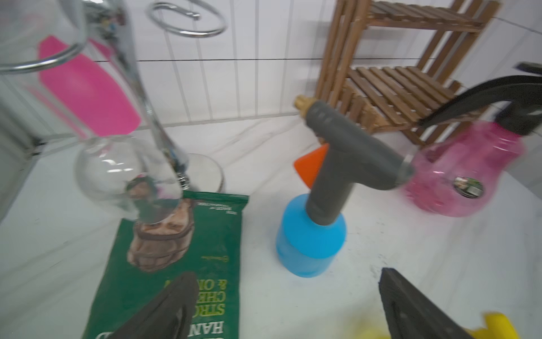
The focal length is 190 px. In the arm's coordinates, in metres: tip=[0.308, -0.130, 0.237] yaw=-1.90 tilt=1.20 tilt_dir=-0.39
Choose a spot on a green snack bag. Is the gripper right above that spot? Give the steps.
Green snack bag: pixel (194, 241)
Where the gripper would land: (257, 323)
Offset right in the picture ≈ -0.095 m
Offset up in the picture ≈ 0.079 m
Picture right, in the arm's axes = (cos(yaw), sin(yaw)) = (cos(-1.90), sin(-1.90)) = (-0.323, -0.946)
Picture up, in the arm's axes = (-sin(yaw), cos(yaw)) = (0.946, -0.323)
Move = offset right × picture right + offset up × picture up = -0.095 × (-0.323, -0.946) + 0.079 × (0.946, -0.323) = (0.105, 0.064) m
Target = tip + move = (0.308, -0.130) + (0.105, 0.064) = (0.413, -0.066) m
Length of the move = √(0.105² + 0.064²) = 0.123 m
Lined up (within 0.02 m)? 0.123 ≥ 0.02, so no
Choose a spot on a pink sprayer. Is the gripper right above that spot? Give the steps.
Pink sprayer: pixel (460, 166)
Where the gripper would land: (257, 323)
Offset right in the picture ≈ 0.324 m
Offset up in the picture ≈ 0.196 m
Picture right, in the arm's axes = (cos(yaw), sin(yaw)) = (cos(-1.90), sin(-1.90)) = (-0.323, -0.946)
Picture up, in the arm's axes = (-sin(yaw), cos(yaw)) = (0.946, -0.323)
Move = offset right × picture right + offset up × picture up = 0.324 × (-0.323, -0.946) + 0.196 × (0.946, -0.323) = (0.081, -0.370) m
Target = tip + move = (0.308, -0.130) + (0.081, -0.370) = (0.389, -0.500) m
Length of the move = √(0.081² + (-0.370)²) = 0.379 m
Lined up (within 0.02 m)? 0.379 ≥ 0.02, so no
